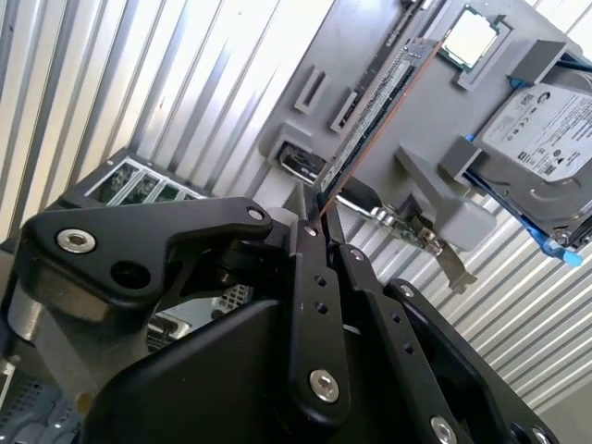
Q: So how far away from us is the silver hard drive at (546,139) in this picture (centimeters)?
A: 26.4 centimeters
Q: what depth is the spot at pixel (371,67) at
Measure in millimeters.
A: 310 millimeters
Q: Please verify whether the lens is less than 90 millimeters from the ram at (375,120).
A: No
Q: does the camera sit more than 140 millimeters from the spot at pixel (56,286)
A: No
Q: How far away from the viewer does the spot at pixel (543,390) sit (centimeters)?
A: 53.0 centimeters
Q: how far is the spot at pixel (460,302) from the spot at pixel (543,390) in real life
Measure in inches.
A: 9.2 inches
